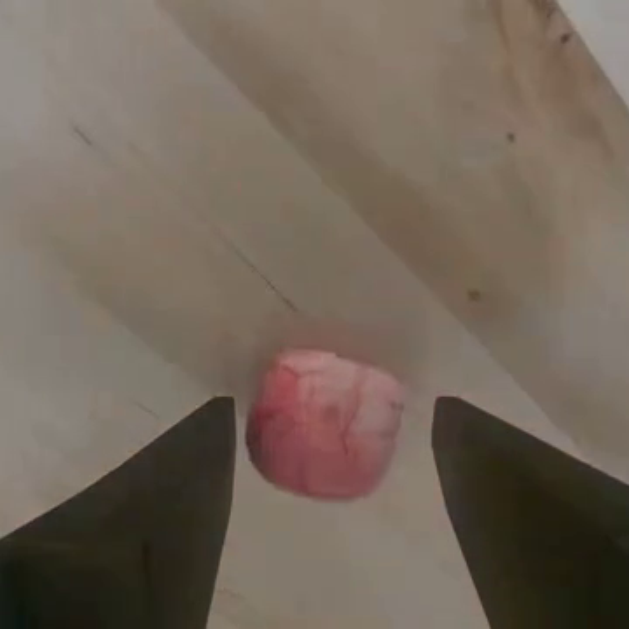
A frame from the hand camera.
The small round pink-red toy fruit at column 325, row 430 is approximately 1.1 inches in width.
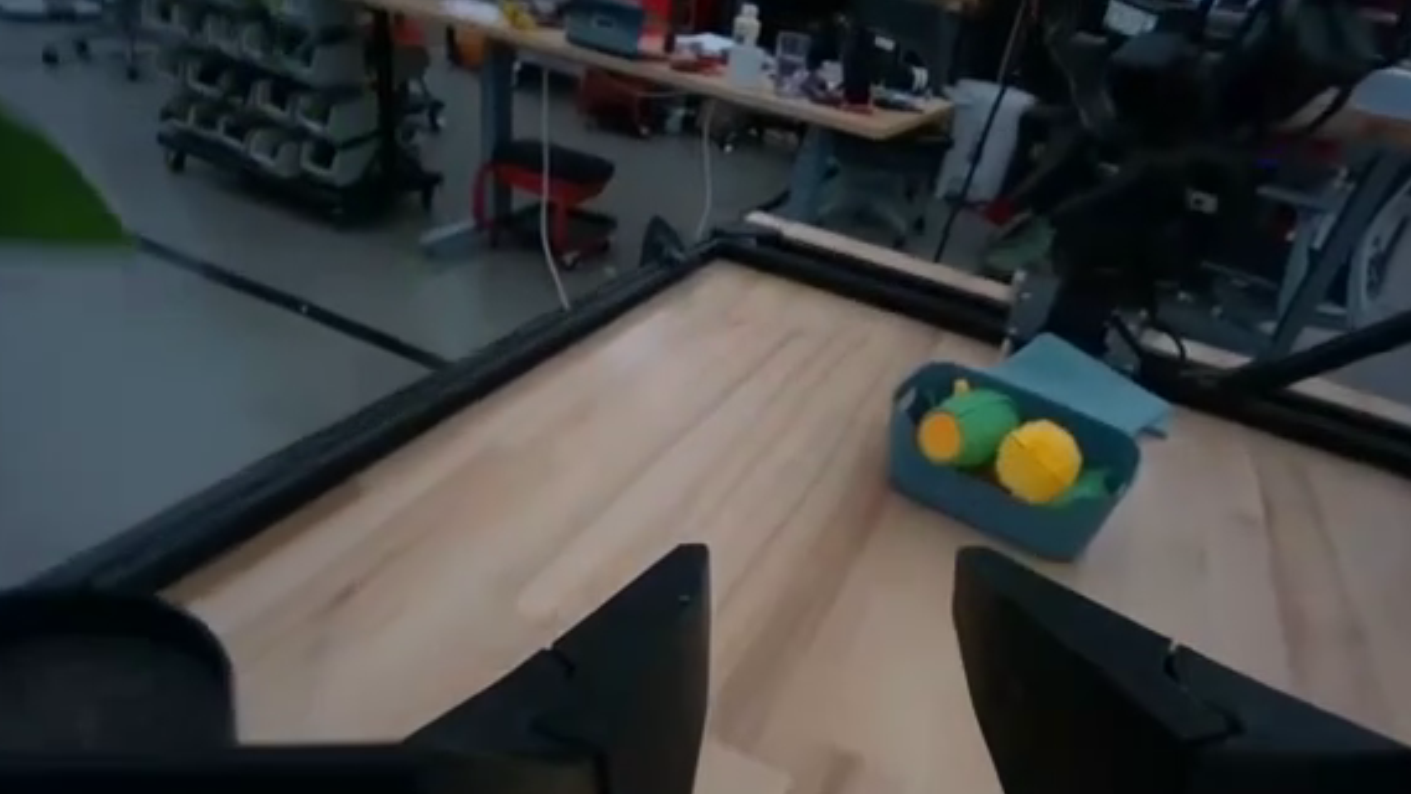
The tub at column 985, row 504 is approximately 5.9 inches in width.
